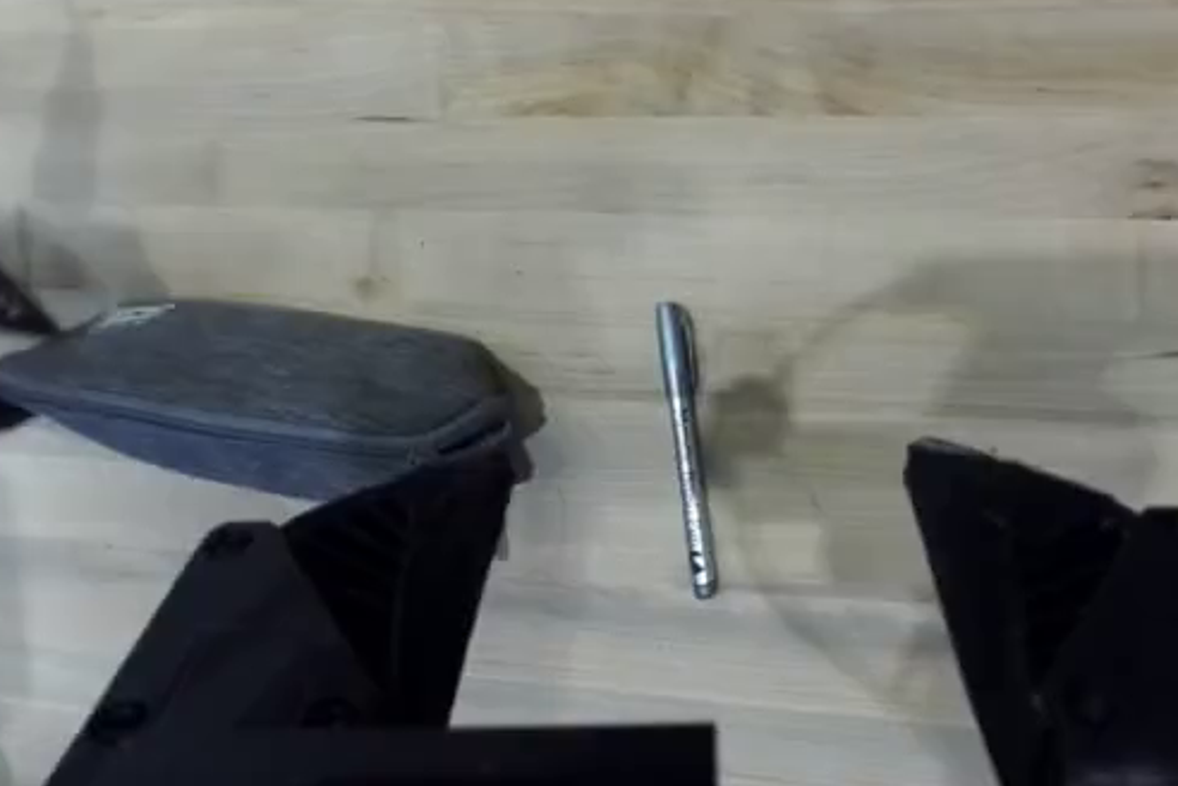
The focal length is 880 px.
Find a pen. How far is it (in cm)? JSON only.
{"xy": [685, 446], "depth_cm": 41.5}
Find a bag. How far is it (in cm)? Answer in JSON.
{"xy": [262, 398], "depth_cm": 36.7}
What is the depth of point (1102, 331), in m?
0.389
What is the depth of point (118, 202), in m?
0.466
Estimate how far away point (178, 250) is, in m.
0.462
